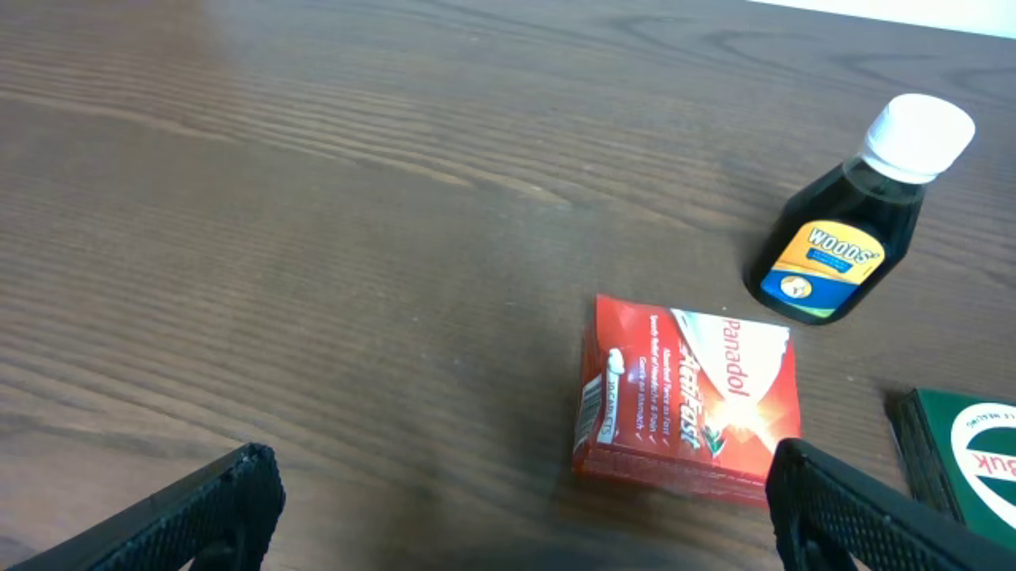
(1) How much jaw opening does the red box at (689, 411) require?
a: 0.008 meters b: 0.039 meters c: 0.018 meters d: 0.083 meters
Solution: d
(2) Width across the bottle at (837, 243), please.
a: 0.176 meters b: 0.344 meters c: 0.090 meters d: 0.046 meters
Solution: d
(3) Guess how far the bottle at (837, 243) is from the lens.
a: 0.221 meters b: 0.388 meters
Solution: a
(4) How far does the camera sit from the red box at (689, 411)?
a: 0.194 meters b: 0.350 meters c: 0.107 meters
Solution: a
